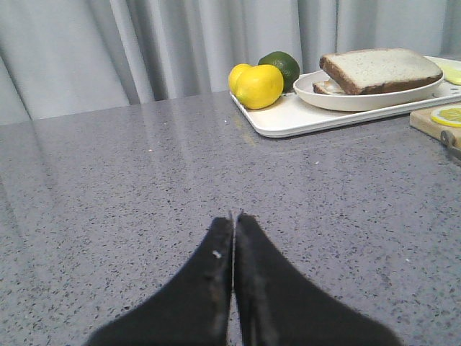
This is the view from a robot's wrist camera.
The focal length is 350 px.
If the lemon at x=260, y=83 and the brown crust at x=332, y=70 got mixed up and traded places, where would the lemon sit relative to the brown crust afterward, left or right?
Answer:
right
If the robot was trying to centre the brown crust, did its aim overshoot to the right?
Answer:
no
